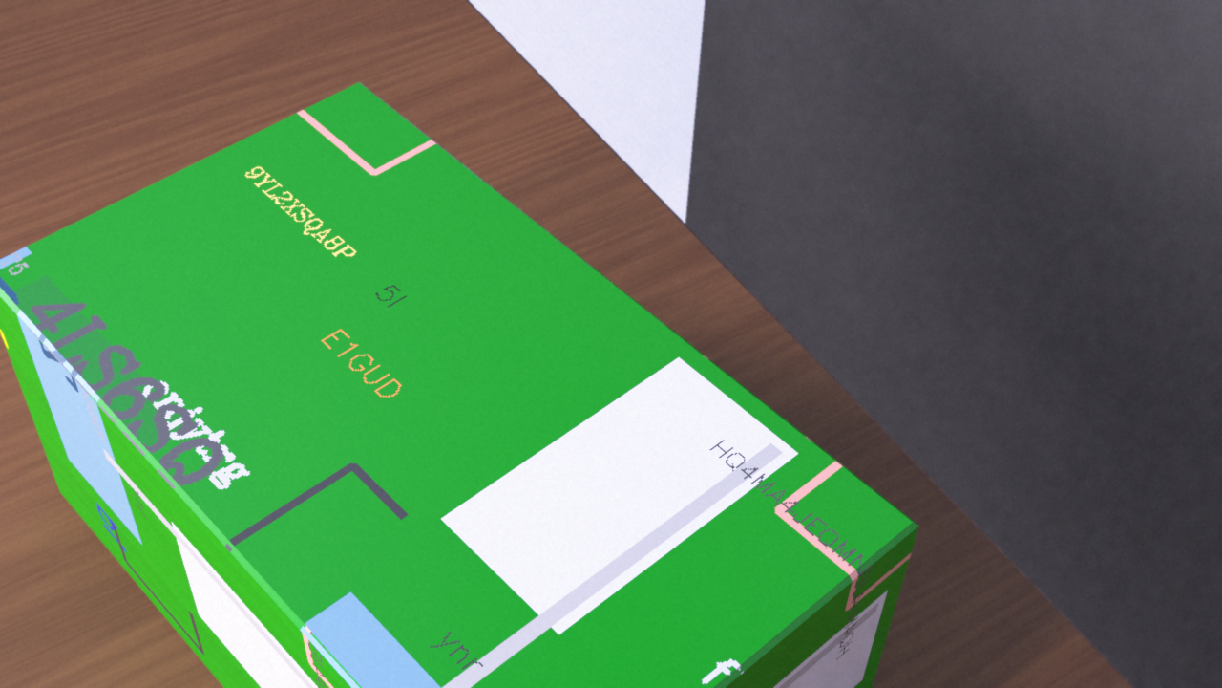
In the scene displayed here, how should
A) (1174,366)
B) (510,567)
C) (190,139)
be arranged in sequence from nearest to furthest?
1. (510,567)
2. (190,139)
3. (1174,366)

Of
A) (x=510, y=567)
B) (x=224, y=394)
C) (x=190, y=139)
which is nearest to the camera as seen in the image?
(x=510, y=567)

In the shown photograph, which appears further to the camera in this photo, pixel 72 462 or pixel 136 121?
pixel 136 121

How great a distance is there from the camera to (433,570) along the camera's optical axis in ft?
0.734

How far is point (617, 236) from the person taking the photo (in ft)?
1.192

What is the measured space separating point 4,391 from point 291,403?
0.367 ft

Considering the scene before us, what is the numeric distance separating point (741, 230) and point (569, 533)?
827 millimetres

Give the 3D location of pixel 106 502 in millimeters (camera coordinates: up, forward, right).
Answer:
(-28, 277, -89)

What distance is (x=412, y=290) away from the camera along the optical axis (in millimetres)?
262

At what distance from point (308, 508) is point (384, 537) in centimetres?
1.3

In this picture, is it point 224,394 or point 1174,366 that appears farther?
point 1174,366

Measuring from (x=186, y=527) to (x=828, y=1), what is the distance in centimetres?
68.5

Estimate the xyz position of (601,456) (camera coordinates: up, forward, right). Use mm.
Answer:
(-17, 239, -1)

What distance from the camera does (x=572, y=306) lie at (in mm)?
260

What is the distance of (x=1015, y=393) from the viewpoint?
0.854 m

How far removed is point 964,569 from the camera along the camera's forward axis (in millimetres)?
303

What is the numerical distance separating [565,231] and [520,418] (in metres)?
0.126

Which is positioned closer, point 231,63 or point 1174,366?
point 231,63

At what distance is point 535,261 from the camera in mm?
267

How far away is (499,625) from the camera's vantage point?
0.218 metres

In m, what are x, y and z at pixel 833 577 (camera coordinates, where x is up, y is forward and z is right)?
(-0.034, 0.225, 0.032)

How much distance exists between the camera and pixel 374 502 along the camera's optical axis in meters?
0.232

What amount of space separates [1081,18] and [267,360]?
0.547 meters
